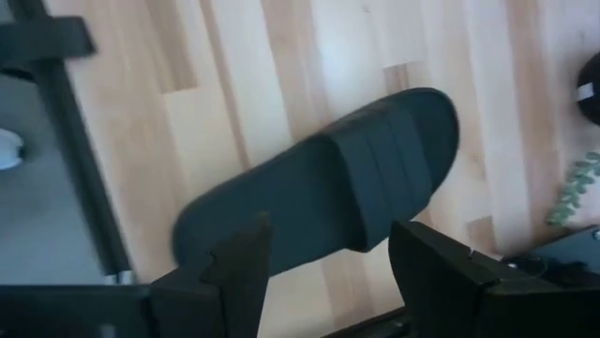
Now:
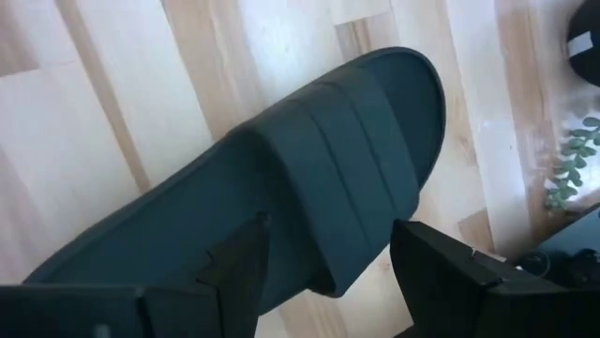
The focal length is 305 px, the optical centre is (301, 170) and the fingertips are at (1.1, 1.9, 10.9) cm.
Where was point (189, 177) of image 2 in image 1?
[276, 163]
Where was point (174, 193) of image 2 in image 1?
[266, 172]
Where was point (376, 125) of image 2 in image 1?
[404, 140]
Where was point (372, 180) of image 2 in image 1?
[398, 175]
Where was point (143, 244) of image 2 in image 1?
[243, 203]
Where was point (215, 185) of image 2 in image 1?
[292, 170]
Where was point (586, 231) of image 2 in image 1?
[580, 247]
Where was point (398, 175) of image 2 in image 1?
[417, 177]
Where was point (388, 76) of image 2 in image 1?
[417, 108]
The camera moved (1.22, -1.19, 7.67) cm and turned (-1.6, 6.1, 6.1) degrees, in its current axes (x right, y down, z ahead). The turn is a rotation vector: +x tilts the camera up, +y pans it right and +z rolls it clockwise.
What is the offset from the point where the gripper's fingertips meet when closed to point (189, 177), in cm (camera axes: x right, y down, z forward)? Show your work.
Same point in image 1: (276, 163)
Lens distortion: small
With the camera's turn undone = (276, 163) rotated by (1.6, -6.1, -6.1) degrees = (242, 159)
Disparity in x = 242 - 189 = 53 px
Pixels from centre = 242 - 301 = -59 px
Depth = (focal length · move right - pixels from centre · move ahead) / disparity = (305 · 1.22 - (-59) · 7.67) / 53 = (372.1 - (-452.53)) / 53 = 824.63 / 53 = 15.6 cm
Right of the camera = (x - centre x) · depth / focal length = (189 - 301) · 15.6 / 305 = -5.7 cm
Down from the camera = (y - centre y) · depth / focal length = (177 - 170) · 15.6 / 305 = 0.4 cm
From the fingertips = (right, down, depth) - fingertips = (-5.7, 0.4, 15.6) - (1.1, 1.9, 10.9) = (-6.8, -1.5, 4.7) cm
Between the fingers? no
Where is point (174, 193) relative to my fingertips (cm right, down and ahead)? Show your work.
Same point in image 1: (266, 172)
Lens distortion: small
With the camera's turn undone = (266, 172) rotated by (1.6, -6.1, -6.1) degrees = (233, 169)
Disparity in x = 233 - 174 = 59 px
Pixels from centre = 233 - 301 = -68 px
Depth = (focal length · move right - pixels from centre · move ahead) / disparity = (305 · 1.22 - (-68) · 7.67) / 59 = (372.1 - (-521.56)) / 59 = 893.66 / 59 = 15.1 cm
Right of the camera = (x - centre x) · depth / focal length = (174 - 301) · 15.1 / 305 = -6.3 cm
Down from the camera = (y - centre y) · depth / focal length = (193 - 170) · 15.1 / 305 = 1.1 cm
From the fingertips = (right, down, depth) - fingertips = (-6.3, 1.1, 15.1) - (1.1, 1.9, 10.9) = (-7.4, -0.8, 4.2) cm
Between the fingers? no
